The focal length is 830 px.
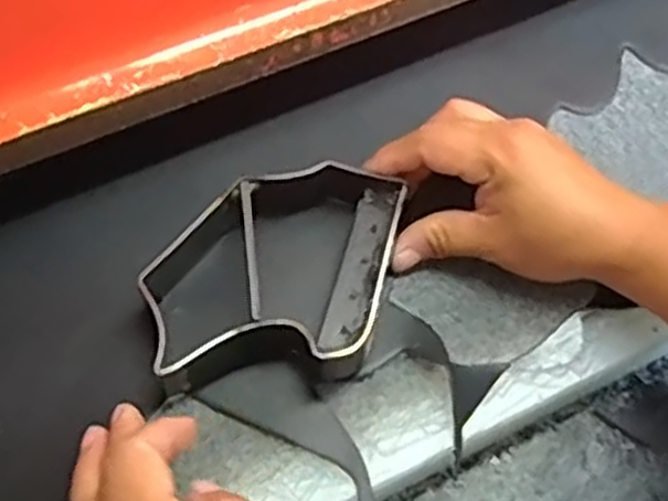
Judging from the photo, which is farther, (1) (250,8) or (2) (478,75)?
(2) (478,75)

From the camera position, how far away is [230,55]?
16.83 inches

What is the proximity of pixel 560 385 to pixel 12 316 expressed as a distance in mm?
274

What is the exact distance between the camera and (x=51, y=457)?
385 millimetres

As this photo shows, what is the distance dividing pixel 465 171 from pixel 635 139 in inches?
5.73

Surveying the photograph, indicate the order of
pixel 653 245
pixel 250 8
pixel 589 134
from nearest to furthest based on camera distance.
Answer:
1. pixel 653 245
2. pixel 250 8
3. pixel 589 134

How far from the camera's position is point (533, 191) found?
398 millimetres

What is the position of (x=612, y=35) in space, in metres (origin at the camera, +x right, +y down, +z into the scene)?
(0.180, -0.139, 0.531)

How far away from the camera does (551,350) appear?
0.419m

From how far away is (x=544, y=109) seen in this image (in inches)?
20.11

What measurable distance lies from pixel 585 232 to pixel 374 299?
105 mm

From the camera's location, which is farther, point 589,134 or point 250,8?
point 589,134

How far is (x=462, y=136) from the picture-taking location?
16.07 inches

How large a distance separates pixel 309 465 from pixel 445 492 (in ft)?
0.252

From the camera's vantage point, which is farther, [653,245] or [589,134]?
[589,134]

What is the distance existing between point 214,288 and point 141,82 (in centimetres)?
11.4

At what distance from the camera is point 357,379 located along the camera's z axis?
413 mm

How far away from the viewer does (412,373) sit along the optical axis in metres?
0.416

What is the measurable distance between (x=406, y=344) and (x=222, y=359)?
0.092 metres

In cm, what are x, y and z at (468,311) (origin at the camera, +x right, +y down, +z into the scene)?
(6.9, 3.1, 43.4)

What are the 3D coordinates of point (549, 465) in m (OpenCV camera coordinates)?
(0.108, 0.106, 0.431)

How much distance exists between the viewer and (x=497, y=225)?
41.1cm

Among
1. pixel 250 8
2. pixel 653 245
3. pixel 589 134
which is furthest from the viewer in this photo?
pixel 589 134
